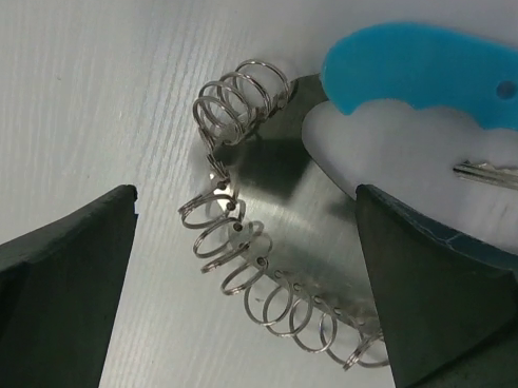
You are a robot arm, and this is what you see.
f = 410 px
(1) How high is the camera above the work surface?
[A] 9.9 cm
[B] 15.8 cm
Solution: [B] 15.8 cm
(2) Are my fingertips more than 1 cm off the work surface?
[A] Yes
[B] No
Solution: [A] Yes
